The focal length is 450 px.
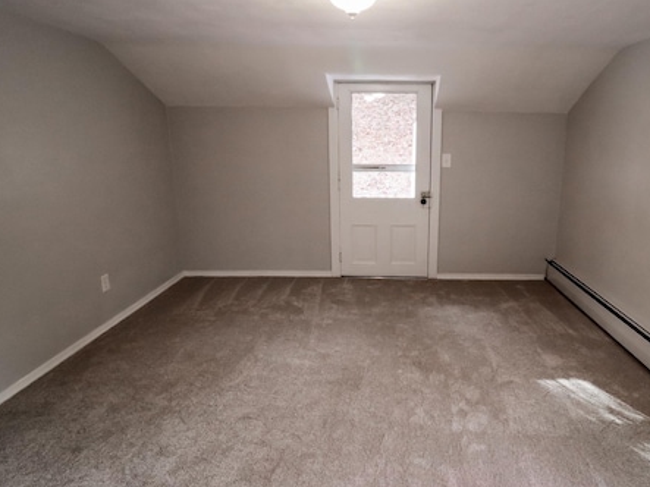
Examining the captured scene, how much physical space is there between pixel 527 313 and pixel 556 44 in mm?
2028

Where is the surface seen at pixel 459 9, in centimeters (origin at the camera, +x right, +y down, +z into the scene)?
(72, -124, 228)

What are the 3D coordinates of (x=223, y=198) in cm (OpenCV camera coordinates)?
(-95, -44, 447)

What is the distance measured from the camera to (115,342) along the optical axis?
3.26m

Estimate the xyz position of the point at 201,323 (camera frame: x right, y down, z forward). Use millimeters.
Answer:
(-905, 599, 3523)

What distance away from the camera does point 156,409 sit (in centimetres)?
242

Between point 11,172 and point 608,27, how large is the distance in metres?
3.48

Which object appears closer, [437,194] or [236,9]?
[236,9]

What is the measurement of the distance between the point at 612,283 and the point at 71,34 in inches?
161

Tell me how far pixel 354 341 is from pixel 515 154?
2388mm

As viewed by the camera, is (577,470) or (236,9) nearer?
(577,470)

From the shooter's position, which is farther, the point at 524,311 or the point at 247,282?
the point at 247,282

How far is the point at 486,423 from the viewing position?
212 cm

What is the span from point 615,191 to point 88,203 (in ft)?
12.2

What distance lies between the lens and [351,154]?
13.8 feet

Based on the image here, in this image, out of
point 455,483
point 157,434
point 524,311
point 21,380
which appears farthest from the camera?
point 524,311

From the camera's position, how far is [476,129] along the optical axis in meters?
4.04

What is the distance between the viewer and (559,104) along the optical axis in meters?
3.79

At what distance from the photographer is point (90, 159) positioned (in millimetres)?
3298

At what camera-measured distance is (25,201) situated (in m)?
2.73

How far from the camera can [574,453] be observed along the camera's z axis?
6.13 feet

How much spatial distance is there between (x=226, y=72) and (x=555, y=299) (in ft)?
11.1

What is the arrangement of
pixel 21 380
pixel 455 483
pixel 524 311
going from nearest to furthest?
pixel 455 483 < pixel 21 380 < pixel 524 311
